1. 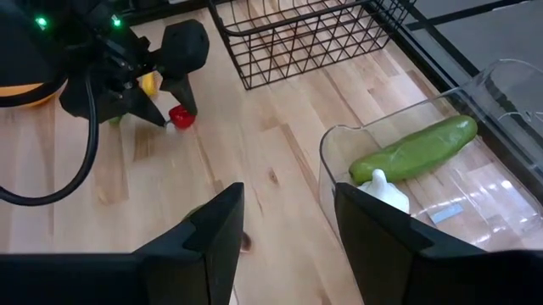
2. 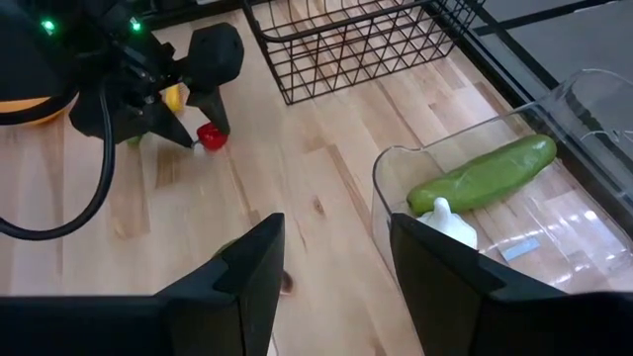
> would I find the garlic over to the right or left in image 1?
right
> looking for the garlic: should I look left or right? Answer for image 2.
right
